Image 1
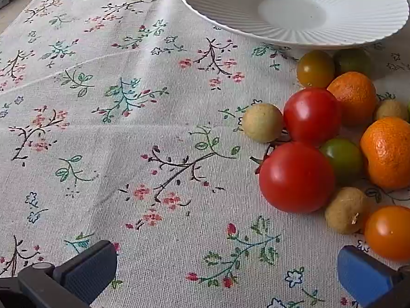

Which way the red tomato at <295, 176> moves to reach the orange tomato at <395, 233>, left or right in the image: right.
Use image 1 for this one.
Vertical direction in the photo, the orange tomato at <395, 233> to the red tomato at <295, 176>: up.
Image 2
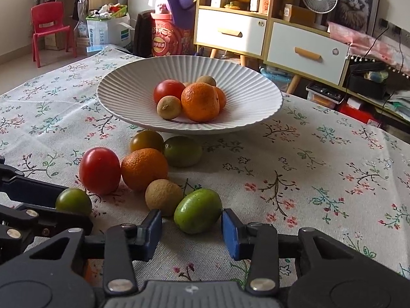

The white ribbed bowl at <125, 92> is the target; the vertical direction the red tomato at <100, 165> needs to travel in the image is up.
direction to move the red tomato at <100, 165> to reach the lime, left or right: right
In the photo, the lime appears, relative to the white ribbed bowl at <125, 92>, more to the right.
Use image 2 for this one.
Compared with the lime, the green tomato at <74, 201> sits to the left in the photo.
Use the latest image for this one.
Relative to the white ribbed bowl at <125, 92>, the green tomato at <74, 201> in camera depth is closer.
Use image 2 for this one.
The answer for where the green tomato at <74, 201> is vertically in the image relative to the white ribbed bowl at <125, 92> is down.
